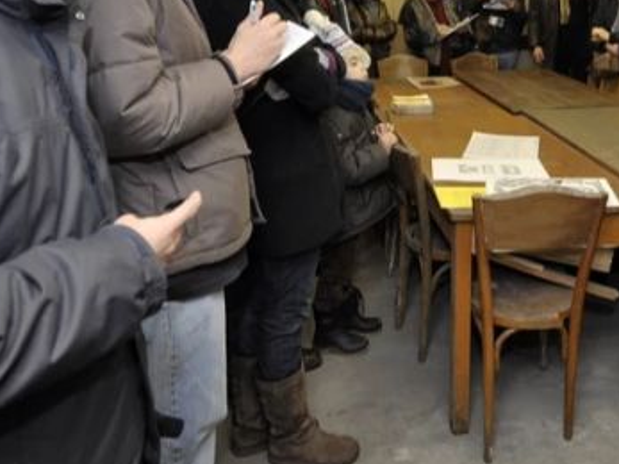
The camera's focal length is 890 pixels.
Measured end to end, the newspaper on table located at <559, 184> is approximately 0.4 meters.
